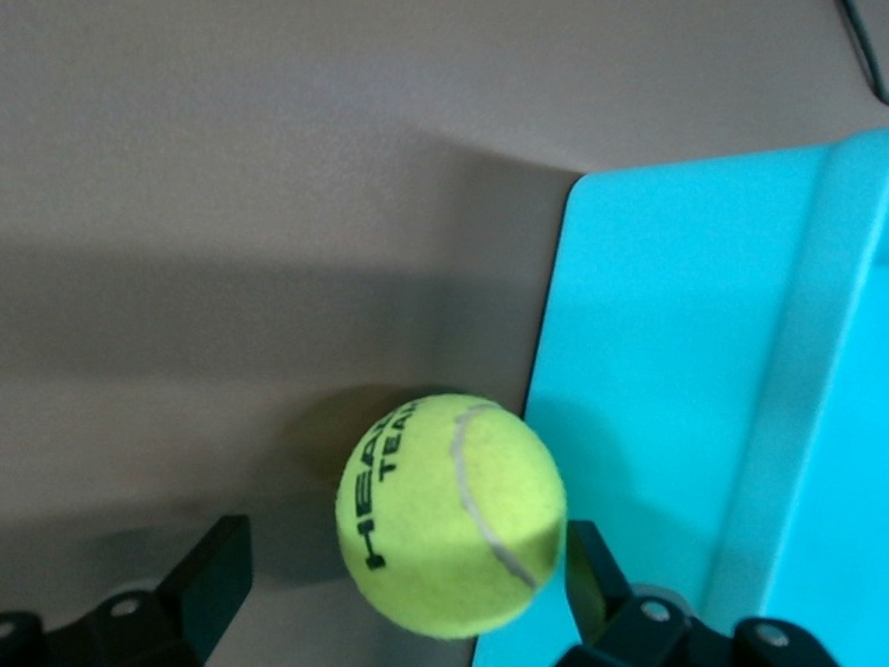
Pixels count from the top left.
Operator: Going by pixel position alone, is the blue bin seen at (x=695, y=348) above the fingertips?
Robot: Yes.
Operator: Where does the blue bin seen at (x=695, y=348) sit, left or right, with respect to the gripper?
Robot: Right for the blue bin seen at (x=695, y=348).
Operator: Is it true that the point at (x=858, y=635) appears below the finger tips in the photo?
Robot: Yes.
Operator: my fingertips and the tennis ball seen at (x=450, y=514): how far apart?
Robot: My estimate: 3.7 cm.
